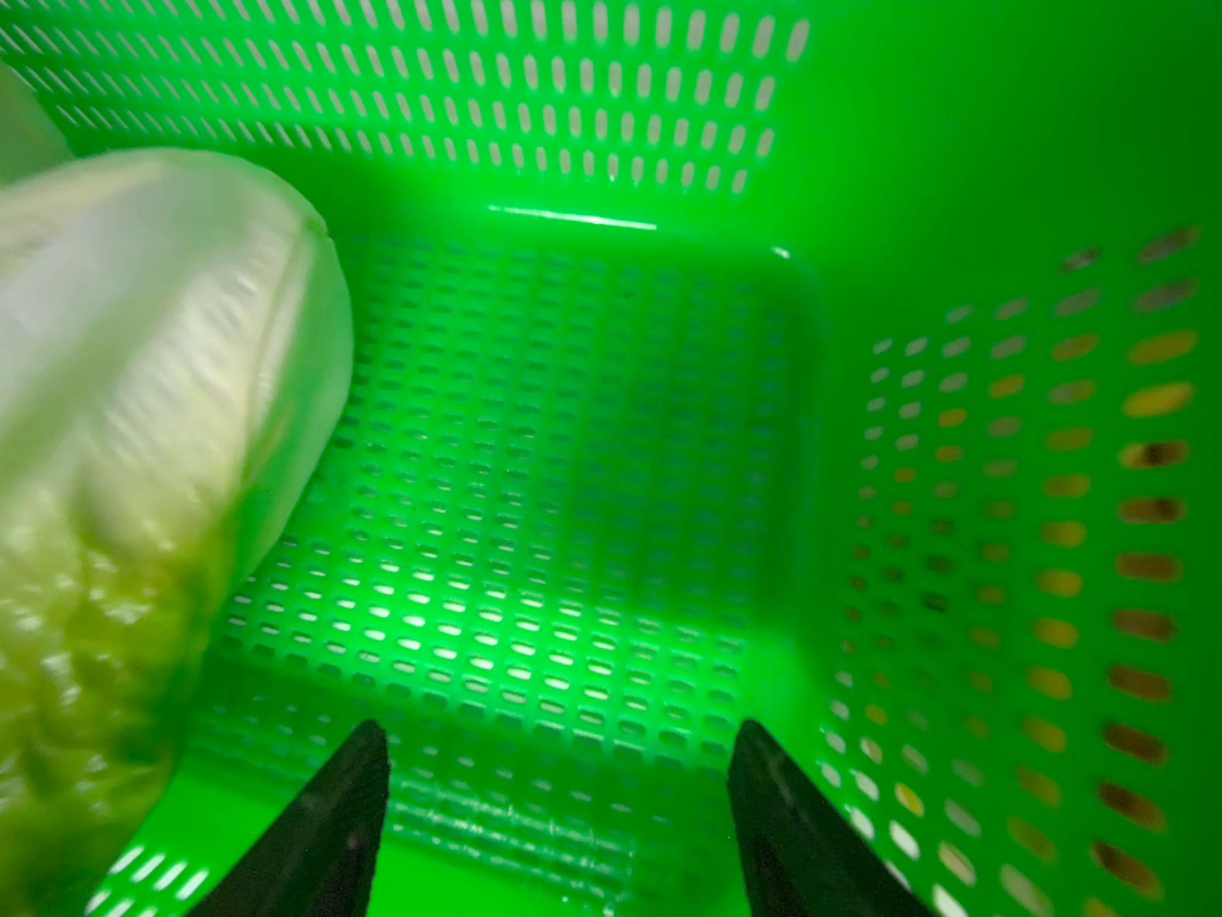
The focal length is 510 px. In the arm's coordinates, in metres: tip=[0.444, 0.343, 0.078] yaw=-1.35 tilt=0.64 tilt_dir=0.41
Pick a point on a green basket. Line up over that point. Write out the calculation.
Green basket: pixel (612, 119)
Going straight down, the gripper lands at: (585, 671)
Offset right in the image ≈ 0.010 m
Offset up in the image ≈ 0.144 m
Image right, in the arm's axes = (cos(yaw), sin(yaw)) = (cos(-1.35), sin(-1.35)) = (0.219, -0.976)
Image up, in the arm's axes = (-sin(yaw), cos(yaw)) = (0.976, 0.219)
Move = offset right × image right + offset up × image up = 0.010 × (0.219, -0.976) + 0.144 × (0.976, 0.219) = (0.143, 0.022) m
Goal = tip + move = (0.444, 0.343) + (0.143, 0.022) = (0.587, 0.365) m
Length of the move = √(0.143² + 0.022²) = 0.145 m
Already lined up (within 0.02 m)? 0.145 ≥ 0.02, so no
